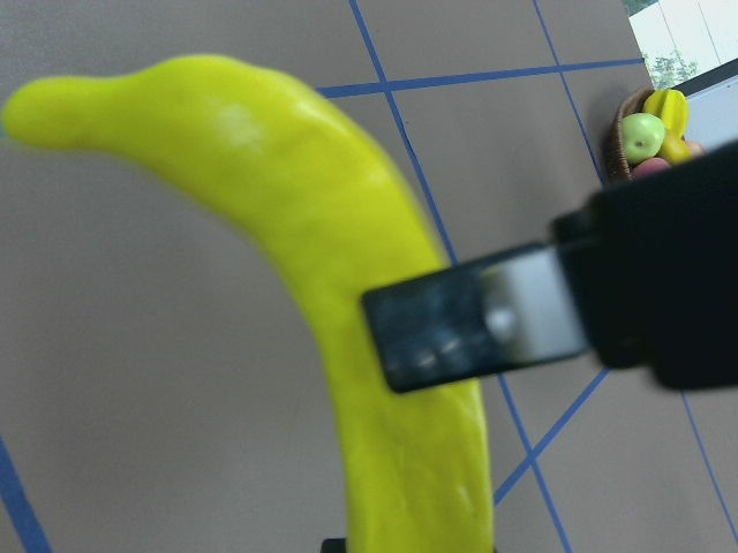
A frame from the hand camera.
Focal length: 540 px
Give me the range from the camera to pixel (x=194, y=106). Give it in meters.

0.124 meters

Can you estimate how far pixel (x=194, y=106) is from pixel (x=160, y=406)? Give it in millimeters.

243 millimeters

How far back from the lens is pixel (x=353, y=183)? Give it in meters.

0.129 meters

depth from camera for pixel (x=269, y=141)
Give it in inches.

4.9 inches

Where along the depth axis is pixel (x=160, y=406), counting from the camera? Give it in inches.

12.6 inches

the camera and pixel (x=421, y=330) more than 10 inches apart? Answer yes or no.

No

